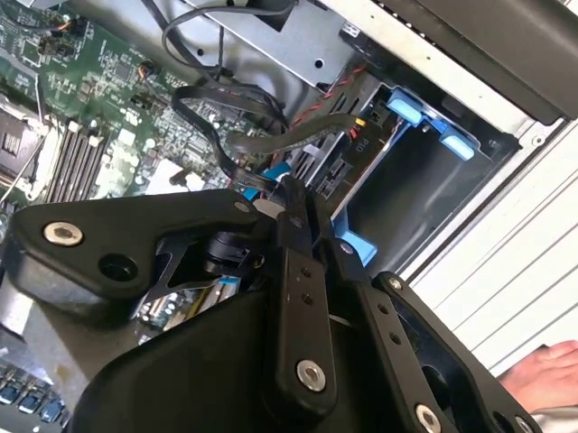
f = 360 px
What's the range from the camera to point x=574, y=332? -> 53.4 centimetres from the camera.
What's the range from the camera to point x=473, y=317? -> 39.6 centimetres from the camera.
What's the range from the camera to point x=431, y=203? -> 21.2 centimetres from the camera.
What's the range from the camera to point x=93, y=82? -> 31.2 centimetres from the camera.
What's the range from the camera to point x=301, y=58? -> 21.5 centimetres from the camera.
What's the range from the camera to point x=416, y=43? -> 14.3 centimetres from the camera.
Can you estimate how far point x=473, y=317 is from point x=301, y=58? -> That's roughly 34.1 centimetres.
